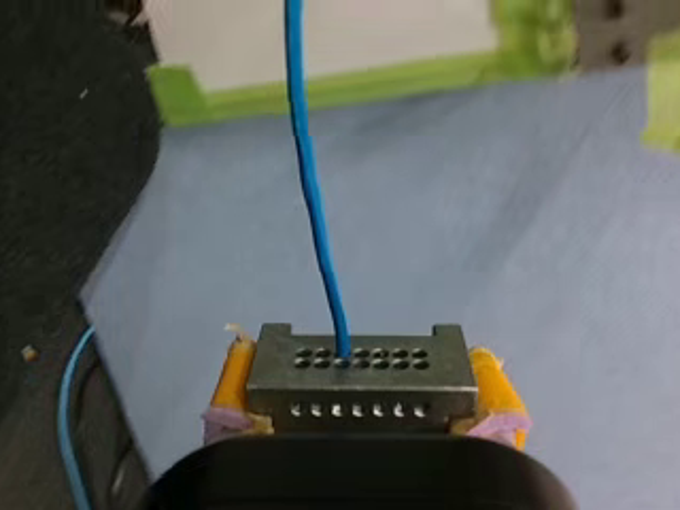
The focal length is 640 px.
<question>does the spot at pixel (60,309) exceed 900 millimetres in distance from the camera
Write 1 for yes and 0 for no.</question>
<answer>0</answer>
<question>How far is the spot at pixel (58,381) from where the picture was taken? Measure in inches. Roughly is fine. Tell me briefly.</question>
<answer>The range from the camera to the spot at pixel (58,381) is 27 inches.</answer>
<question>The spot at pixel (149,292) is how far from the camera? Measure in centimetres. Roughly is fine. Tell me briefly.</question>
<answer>The camera sees the spot at pixel (149,292) at a depth of 70 centimetres.</answer>
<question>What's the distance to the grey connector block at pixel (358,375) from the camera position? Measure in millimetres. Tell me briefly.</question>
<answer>In camera coordinates, the grey connector block at pixel (358,375) has a depth of 112 millimetres.</answer>
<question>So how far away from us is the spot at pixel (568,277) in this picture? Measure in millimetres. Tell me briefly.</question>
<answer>The spot at pixel (568,277) is at a depth of 602 millimetres.</answer>
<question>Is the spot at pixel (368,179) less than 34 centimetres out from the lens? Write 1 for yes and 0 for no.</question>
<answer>0</answer>
